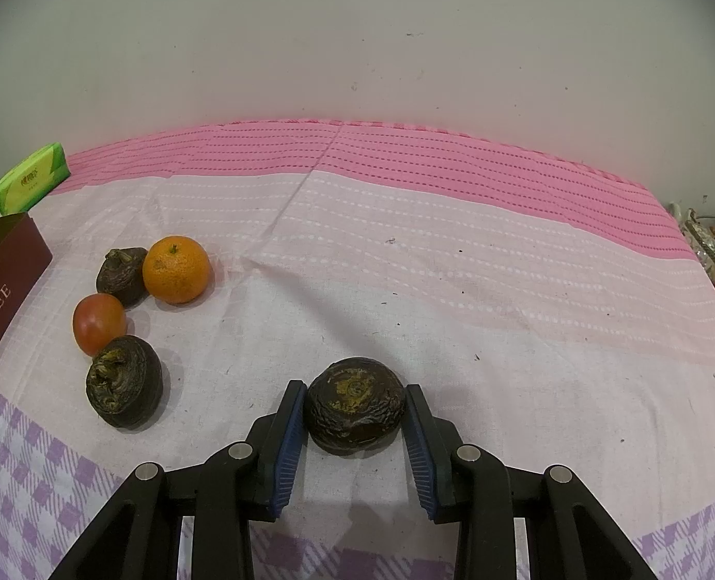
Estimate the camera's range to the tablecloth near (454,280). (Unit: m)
Around 0.174 meters
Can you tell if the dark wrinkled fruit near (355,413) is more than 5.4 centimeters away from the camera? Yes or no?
Yes
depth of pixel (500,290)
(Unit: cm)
Around 17.2 centimeters
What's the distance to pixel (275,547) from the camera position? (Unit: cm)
Around 8.0 centimeters
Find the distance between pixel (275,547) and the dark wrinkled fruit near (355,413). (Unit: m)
Around 0.058 meters
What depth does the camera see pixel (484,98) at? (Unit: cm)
Around 30.3 centimeters
